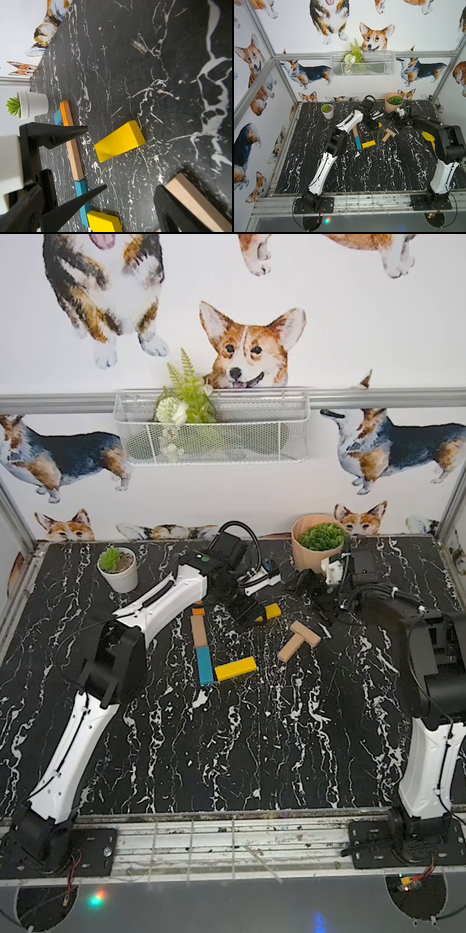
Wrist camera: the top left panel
lateral correction for the white pot at (x=34, y=104) ... 22 cm to the left
TCP advance needed to reach the white pot at (x=34, y=104) ... 33 cm
